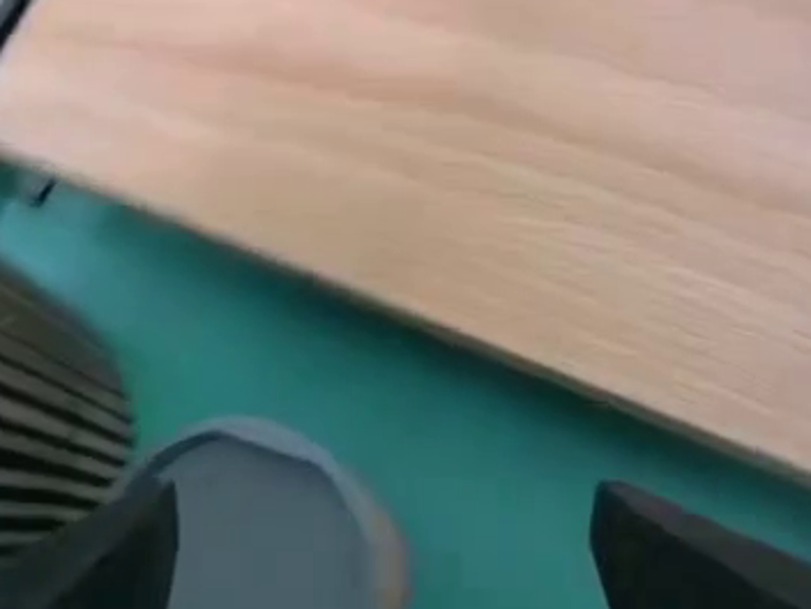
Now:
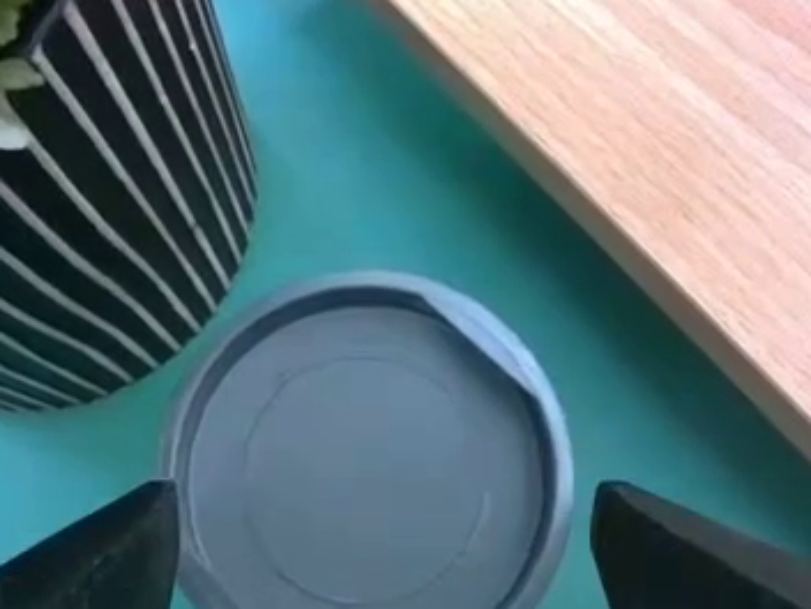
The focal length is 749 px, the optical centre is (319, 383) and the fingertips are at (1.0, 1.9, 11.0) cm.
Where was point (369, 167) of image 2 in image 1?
[200, 317]
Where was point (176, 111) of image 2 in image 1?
[22, 373]
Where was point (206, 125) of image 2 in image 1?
[48, 365]
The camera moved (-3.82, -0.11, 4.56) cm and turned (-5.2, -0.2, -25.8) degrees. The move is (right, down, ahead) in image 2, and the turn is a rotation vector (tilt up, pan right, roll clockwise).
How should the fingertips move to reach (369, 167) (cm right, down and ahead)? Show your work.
Match in image 1: (200, 317)
Lens distortion: small
Without the rotation = (200, 317) rotated by (5.2, 0.2, 25.8) degrees = (257, 204)
Disparity in x = 257 - 369 = -112 px
Pixels from centre = 257 - 319 = -62 px
Depth = (focal length * move right - pixels from centre * move ahead) / disparity = (749 * (-3.82) - (-62) * 4.56) / (-112) = (-2861.18 - (-282.72)) / (-112) = -2578.46 / (-112) = 23.0 cm
Right of the camera = (x - centre x) * depth / focal length = (369 - 319) * 23.0 / 749 = 1.5 cm
Down from the camera = (y - centre y) * depth / focal length = (167 - 383) * 23.0 / 749 = -6.6 cm
From the fingertips = (right, down, depth) - fingertips = (1.5, -6.6, 23.0) - (1.0, 1.9, 11.0) = (0.5, -8.5, 12.0) cm
Between the fingers? no
